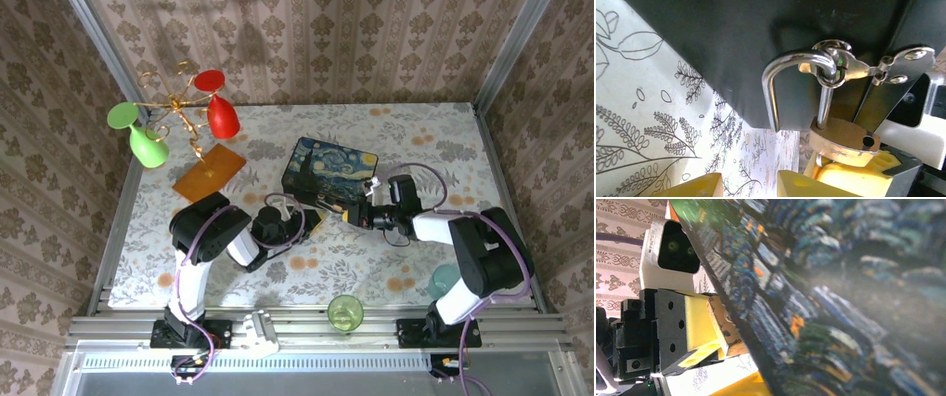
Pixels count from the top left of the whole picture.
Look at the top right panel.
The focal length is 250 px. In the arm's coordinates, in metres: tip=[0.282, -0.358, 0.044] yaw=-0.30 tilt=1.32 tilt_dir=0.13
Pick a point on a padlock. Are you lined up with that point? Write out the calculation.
Padlock: at (844, 139)
Going straight down, the gripper lands at: (683, 176)
Gap right in the picture: about 0.035 m
Gap up in the picture: about 0.011 m
Picture right, in the arm's axes = (cos(yaw), sin(yaw)) = (cos(-0.30), sin(-0.30)) = (0.955, -0.296)
Picture up, in the arm's axes = (-sin(yaw), cos(yaw)) = (0.296, 0.955)
Move = gap right * picture right + gap up * picture up = 0.035 * (0.955, -0.296) + 0.011 * (0.296, 0.955) = (0.037, 0.000) m
Target = tip + move = (0.282, -0.358) + (0.037, 0.000) = (0.319, -0.358) m
Length of the move = sqrt(0.037^2 + 0.000^2) = 0.037 m
Lined up (within 0.02 m)? 0.037 >= 0.02, so no
